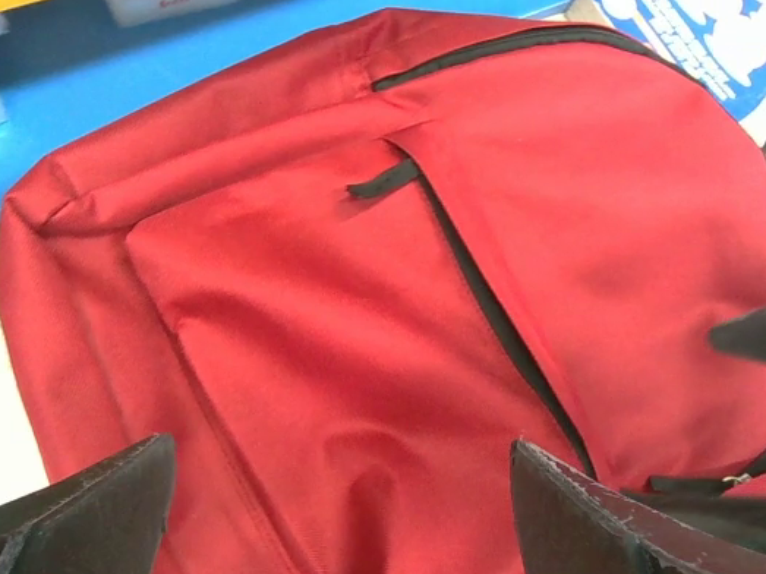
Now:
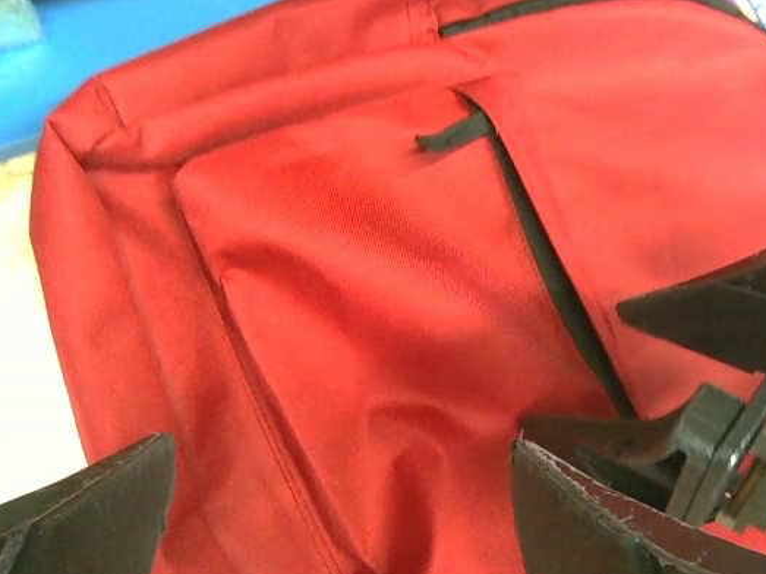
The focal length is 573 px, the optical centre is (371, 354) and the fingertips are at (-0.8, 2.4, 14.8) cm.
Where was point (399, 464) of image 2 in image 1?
[355, 489]
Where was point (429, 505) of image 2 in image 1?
[384, 527]
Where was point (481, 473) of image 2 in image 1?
[433, 494]
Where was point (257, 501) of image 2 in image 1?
[220, 532]
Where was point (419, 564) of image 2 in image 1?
out of view
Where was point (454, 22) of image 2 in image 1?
[385, 78]
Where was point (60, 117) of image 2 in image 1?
[18, 194]
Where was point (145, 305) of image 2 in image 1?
[105, 356]
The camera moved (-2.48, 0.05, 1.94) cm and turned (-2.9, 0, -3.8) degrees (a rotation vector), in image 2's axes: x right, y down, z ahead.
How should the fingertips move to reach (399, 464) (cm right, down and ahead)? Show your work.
Match in image 1: (355, 489)
Lens distortion: small
Corrected for the turn = (355, 489) rotated by (2.9, 0, 3.8) degrees = (347, 457)
Shift in x = 347 - 399 = -52 px
Pixels from centre = 347 - 371 = -24 px
Depth = (focal length × move right - pixels from centre × move ahead) / shift = (573 × (-2.48) - (-24) × 1.94) / (-52) = (-1421.04 - (-46.56)) / (-52) = -1374.48 / (-52) = 26.4 cm
Right of the camera = (x - centre x) × depth / focal length = (399 - 371) × 26.4 / 573 = 1.3 cm
Down from the camera = (y - centre y) × depth / focal length = (464 - 354) × 26.4 / 573 = 5.1 cm
From the fingertips = (right, down, depth) - fingertips = (1.3, 5.1, 26.4) - (-0.8, 2.4, 14.8) = (2.1, 2.7, 11.6) cm
Between the fingers? no
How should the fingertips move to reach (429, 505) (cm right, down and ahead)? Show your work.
Match in image 1: (384, 527)
Lens distortion: small
Corrected for the turn = (384, 527) rotated by (2.9, 0, 3.8) degrees = (373, 496)
Shift in x = 373 - 429 = -56 px
Pixels from centre = 373 - 371 = 2 px
Depth = (focal length × move right - pixels from centre × move ahead) / shift = (573 × (-2.48) - 2 × 1.94) / (-56) = (-1421.04 - 3.88) / (-56) = -1424.92 / (-56) = 25.4 cm
Right of the camera = (x - centre x) × depth / focal length = (429 - 371) × 25.4 / 573 = 2.6 cm
Down from the camera = (y - centre y) × depth / focal length = (505 - 354) × 25.4 / 573 = 6.7 cm
From the fingertips = (right, down, depth) - fingertips = (2.6, 6.7, 25.4) - (-0.8, 2.4, 14.8) = (3.4, 4.3, 10.6) cm
Between the fingers? no
